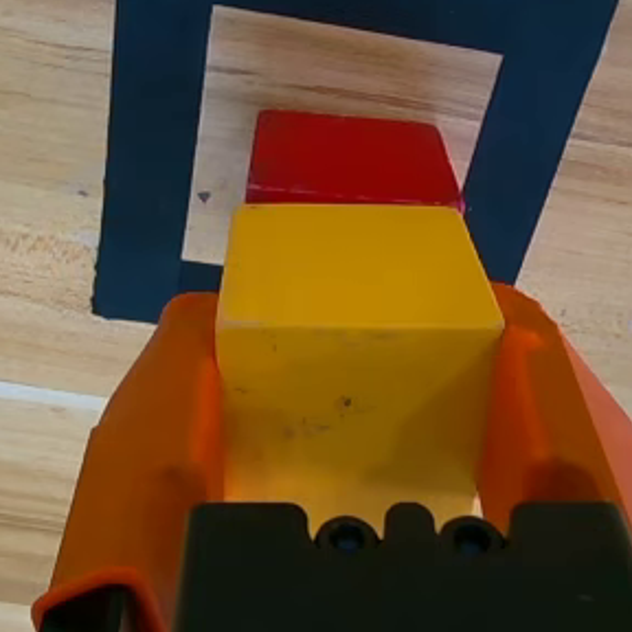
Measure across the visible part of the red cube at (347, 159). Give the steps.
Real span ≈ 4.0 cm
Endpoints: (252, 156), (452, 164)
Span in the image = √((452 − 252)² + (164 − 156)²) = 200 px
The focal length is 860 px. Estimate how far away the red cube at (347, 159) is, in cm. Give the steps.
Depth = focal length × real span / span in the image = 860 × 4.0 / 200 = 17.2 cm
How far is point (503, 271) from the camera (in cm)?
21.0
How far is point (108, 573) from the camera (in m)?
0.089
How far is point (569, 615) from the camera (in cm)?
7.1
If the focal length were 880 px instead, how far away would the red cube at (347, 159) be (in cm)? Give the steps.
Depth = focal length × real span / span in the image = 880 × 4.0 / 200 = 17.6 cm
